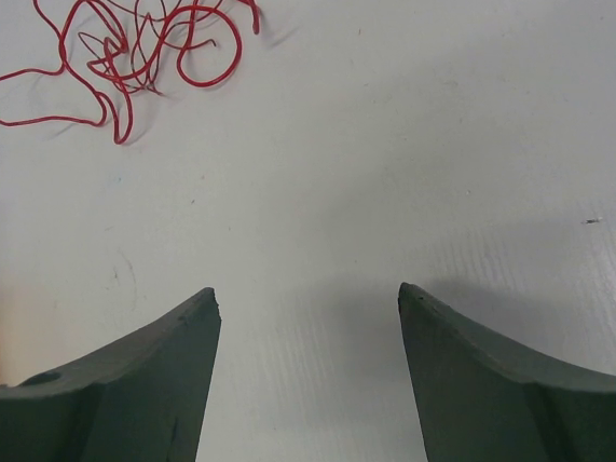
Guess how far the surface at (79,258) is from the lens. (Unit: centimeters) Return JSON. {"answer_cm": 32.2}
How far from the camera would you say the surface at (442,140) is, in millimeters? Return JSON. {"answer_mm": 194}
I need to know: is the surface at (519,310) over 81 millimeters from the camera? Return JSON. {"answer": true}
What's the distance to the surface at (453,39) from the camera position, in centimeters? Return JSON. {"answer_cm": 19.8}
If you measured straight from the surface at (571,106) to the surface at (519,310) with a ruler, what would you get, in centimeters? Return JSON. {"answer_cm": 8.6}
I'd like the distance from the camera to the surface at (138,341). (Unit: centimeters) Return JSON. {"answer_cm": 9.5}
